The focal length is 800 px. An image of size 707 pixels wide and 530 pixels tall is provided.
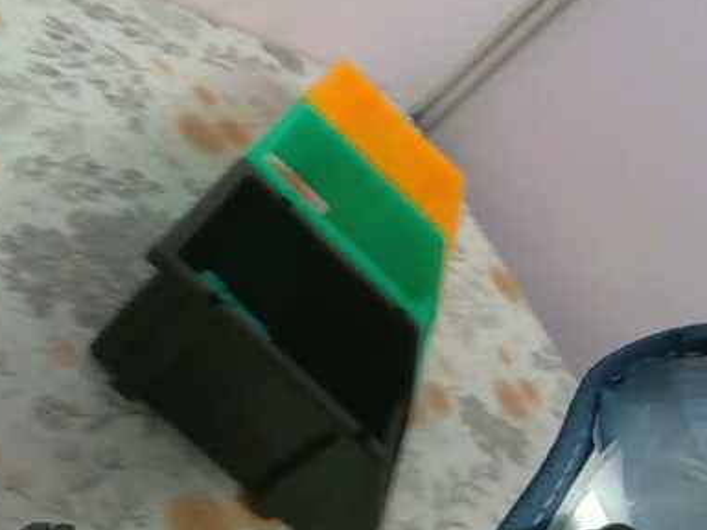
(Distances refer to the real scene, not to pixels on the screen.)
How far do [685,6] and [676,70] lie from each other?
0.06 meters

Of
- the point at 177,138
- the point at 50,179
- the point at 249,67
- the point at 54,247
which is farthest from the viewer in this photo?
the point at 249,67

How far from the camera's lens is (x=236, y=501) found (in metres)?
0.39

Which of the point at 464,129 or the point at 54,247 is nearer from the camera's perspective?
the point at 54,247

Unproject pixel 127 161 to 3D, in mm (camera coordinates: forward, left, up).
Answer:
(491, 141, 65)

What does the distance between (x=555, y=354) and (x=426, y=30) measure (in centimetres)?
36.3

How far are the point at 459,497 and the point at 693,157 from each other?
459mm

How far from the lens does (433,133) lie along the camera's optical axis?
97.5 centimetres

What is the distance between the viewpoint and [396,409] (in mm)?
454

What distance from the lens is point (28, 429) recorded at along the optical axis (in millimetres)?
329

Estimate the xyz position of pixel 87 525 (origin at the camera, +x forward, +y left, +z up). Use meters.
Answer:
(0.321, 0.110, -0.108)

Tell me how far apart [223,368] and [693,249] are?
1.927ft

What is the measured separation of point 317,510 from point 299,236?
145mm

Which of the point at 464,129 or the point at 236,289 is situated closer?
the point at 236,289

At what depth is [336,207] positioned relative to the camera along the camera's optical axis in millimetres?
550

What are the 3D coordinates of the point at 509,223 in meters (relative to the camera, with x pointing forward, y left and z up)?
(0.907, -0.173, 0.046)

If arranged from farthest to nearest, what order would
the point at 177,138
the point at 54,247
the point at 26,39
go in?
1. the point at 177,138
2. the point at 26,39
3. the point at 54,247

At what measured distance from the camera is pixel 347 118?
64.7 centimetres

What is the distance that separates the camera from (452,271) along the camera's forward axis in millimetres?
733

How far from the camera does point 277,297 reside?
455 mm

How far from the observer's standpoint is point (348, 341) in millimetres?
458

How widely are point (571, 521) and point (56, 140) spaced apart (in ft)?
1.39

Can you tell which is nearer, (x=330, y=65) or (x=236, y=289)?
(x=236, y=289)
